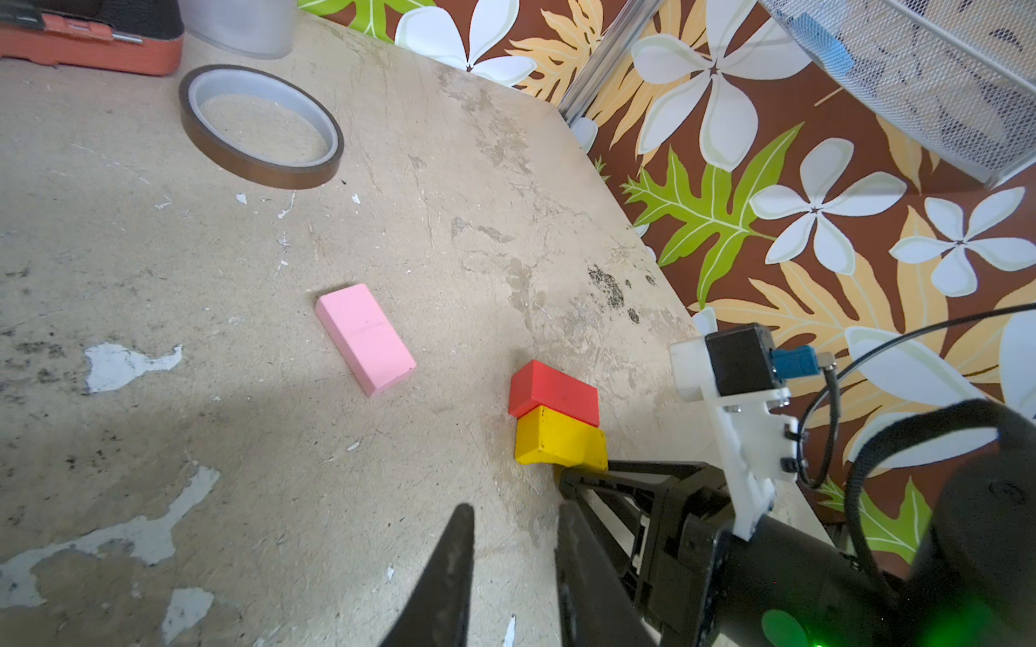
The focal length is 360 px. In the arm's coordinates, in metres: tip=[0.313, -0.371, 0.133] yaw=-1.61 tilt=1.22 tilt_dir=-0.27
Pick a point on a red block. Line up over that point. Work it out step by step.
Red block: at (541, 385)
Going straight down, the gripper lands at: (376, 581)
Offset right in the image ~ 0.078 m
Offset up in the image ~ 0.104 m
Image right, in the arm's axes = (cos(yaw), sin(yaw)) = (cos(-1.61), sin(-1.61)) = (-0.039, -0.999)
Image up, in the arm's axes = (-sin(yaw), cos(yaw)) = (0.999, -0.039)
Move = offset right * image right + offset up * image up = 0.078 * (-0.039, -0.999) + 0.104 * (0.999, -0.039) = (0.101, -0.082) m
Target = tip + move = (0.313, -0.371) + (0.101, -0.082) = (0.414, -0.453) m
Distance to move = sqrt(0.101**2 + (-0.082)**2) = 0.130 m
Lined up before moving (within 0.02 m)? 0.130 >= 0.02, so no
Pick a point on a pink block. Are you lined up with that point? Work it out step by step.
Pink block: at (365, 338)
Going straight down, the gripper lands at: (376, 581)
Offset right in the image ~ -0.036 m
Offset up in the image ~ 0.106 m
Image right, in the arm's axes = (cos(yaw), sin(yaw)) = (cos(-1.61), sin(-1.61)) = (-0.039, -0.999)
Image up, in the arm's axes = (-sin(yaw), cos(yaw)) = (0.999, -0.039)
Move = offset right * image right + offset up * image up = -0.036 * (-0.039, -0.999) + 0.106 * (0.999, -0.039) = (0.107, 0.032) m
Target = tip + move = (0.313, -0.371) + (0.107, 0.032) = (0.420, -0.339) m
Distance to move = sqrt(0.107**2 + 0.032**2) = 0.112 m
Lined up (within 0.02 m)? 0.112 >= 0.02, so no
